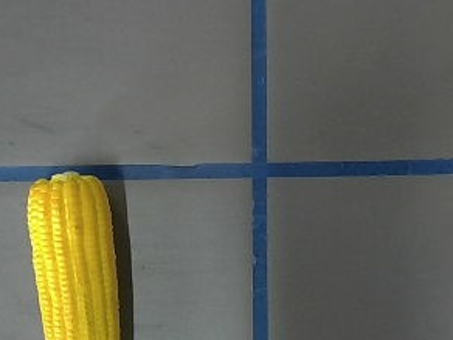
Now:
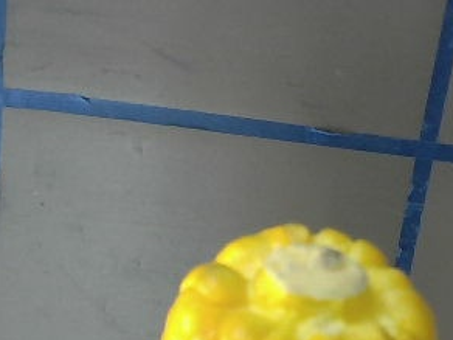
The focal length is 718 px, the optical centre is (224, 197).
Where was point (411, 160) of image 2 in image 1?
[249, 180]
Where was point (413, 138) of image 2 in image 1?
[247, 162]
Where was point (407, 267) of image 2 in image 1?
[263, 270]
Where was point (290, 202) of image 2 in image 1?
[155, 230]
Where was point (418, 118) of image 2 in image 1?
[247, 145]
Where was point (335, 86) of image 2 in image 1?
[174, 128]
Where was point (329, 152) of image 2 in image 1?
[179, 183]
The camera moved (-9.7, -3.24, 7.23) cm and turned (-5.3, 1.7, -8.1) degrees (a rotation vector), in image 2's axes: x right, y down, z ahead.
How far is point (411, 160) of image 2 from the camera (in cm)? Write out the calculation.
In image 1: (249, 180)
Lens distortion: small
Without the rotation = (249, 180) rotated by (5.3, -1.7, 8.1) degrees = (235, 116)
Disparity in x = 235 − 411 = -176 px
Pixels from centre = 235 − 224 = 11 px
Depth = (focal length × move right − pixels from centre × move ahead) / disparity = (718 × (-9.7) − 11 × 7.23) / (-176) = (-6964.6 − 79.53) / (-176) = -7044.13 / (-176) = 40.0 cm
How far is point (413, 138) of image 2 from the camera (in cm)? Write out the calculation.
In image 1: (247, 162)
Lens distortion: small
Without the rotation = (247, 162) rotated by (5.3, -1.7, 8.1) degrees = (235, 97)
Disparity in x = 235 − 413 = -178 px
Pixels from centre = 235 − 224 = 11 px
Depth = (focal length × move right − pixels from centre × move ahead) / disparity = (718 × (-9.7) − 11 × 7.23) / (-178) = (-6964.6 − 79.53) / (-178) = -7044.13 / (-178) = 39.6 cm
